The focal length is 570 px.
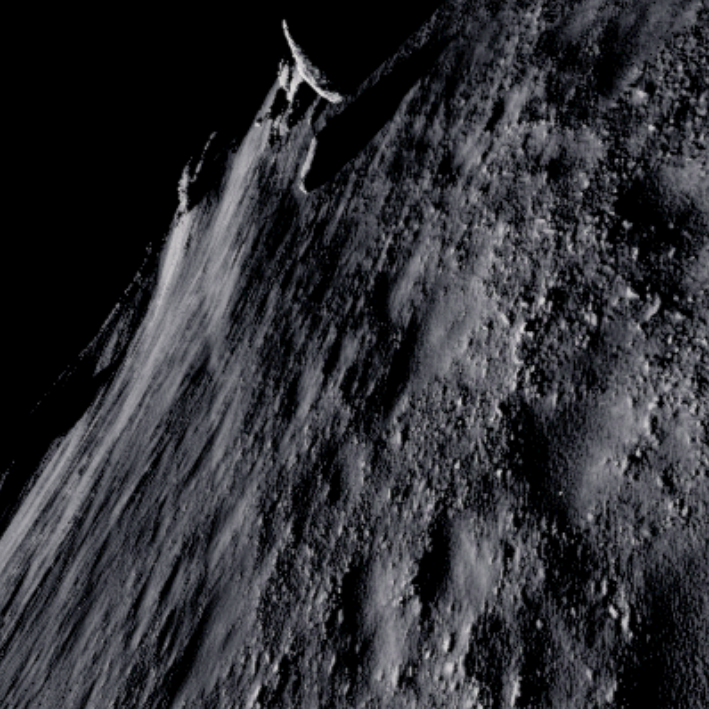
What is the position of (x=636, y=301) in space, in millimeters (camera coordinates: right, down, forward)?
(2086, -398, 4018)

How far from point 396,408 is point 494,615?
2593 millimetres

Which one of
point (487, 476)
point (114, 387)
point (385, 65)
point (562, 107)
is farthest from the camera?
point (114, 387)

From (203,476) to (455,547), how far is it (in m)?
6.80

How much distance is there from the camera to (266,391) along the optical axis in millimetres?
9957

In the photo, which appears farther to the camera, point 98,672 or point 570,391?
point 98,672

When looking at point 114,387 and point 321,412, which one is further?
point 114,387

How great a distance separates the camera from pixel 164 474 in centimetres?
1240

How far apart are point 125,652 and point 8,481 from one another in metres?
45.7

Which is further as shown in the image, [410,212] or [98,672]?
[98,672]

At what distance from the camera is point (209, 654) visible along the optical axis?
6.91m

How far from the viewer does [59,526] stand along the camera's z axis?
1918 cm

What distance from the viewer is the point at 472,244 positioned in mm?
6373

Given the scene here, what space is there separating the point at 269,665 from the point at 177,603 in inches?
124

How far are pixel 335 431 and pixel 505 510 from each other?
3134 millimetres

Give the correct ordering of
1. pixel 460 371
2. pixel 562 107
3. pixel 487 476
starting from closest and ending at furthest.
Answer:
pixel 487 476 < pixel 460 371 < pixel 562 107

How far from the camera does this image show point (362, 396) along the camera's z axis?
695 cm

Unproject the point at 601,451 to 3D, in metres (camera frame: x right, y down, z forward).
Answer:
(1.64, 0.62, 3.74)

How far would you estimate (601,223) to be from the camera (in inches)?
185

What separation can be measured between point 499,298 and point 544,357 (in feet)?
3.53

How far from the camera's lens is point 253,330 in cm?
1225

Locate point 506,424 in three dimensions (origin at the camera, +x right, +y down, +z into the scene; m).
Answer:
(1.24, 0.54, 4.59)

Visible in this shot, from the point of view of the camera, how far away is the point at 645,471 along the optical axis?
3.39m
